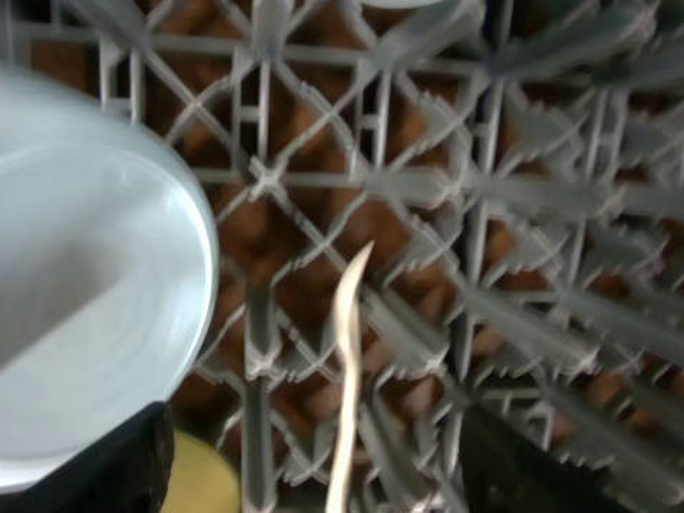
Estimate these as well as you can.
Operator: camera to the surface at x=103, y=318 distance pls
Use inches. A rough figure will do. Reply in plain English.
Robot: Maybe 5 in.
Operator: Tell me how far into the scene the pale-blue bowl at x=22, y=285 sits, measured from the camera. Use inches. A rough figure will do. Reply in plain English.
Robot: Maybe 4 in.
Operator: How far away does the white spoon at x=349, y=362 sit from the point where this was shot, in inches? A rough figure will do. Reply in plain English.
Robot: It's roughly 9 in from the lens.
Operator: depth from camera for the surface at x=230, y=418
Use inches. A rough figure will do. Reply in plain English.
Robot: Roughly 9 in.
